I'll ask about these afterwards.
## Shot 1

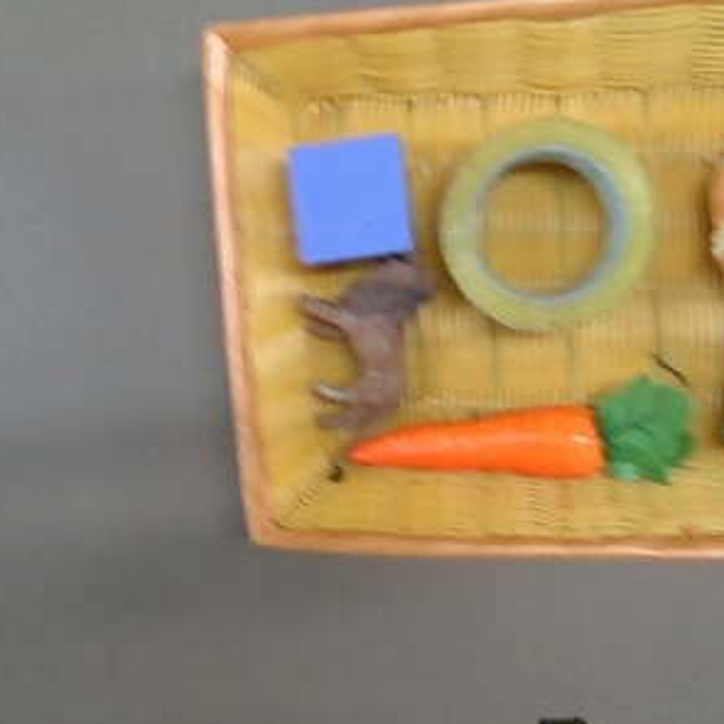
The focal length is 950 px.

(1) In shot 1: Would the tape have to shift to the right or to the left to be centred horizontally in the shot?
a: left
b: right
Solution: a
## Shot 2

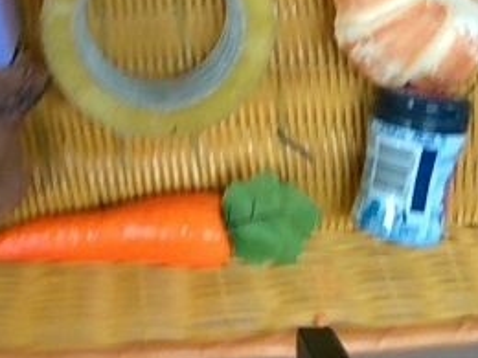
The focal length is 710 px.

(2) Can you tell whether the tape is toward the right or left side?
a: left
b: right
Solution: a
